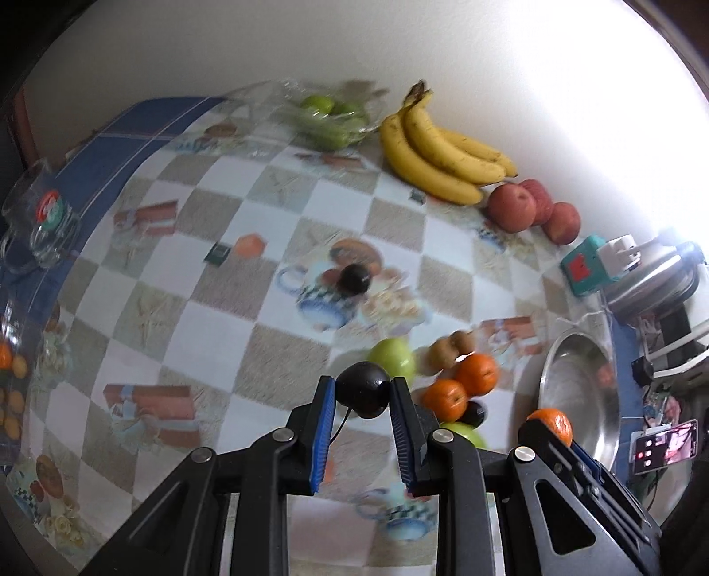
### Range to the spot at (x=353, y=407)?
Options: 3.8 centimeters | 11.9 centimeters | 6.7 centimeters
11.9 centimeters

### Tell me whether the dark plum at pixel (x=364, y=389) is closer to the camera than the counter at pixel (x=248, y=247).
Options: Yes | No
Yes

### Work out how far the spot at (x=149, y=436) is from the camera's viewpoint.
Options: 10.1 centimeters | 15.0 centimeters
15.0 centimeters

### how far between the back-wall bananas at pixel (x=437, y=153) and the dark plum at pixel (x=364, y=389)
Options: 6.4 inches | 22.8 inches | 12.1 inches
12.1 inches

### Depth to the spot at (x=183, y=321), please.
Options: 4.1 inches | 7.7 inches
7.7 inches

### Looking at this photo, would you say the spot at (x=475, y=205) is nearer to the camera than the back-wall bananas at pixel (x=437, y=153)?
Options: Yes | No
No

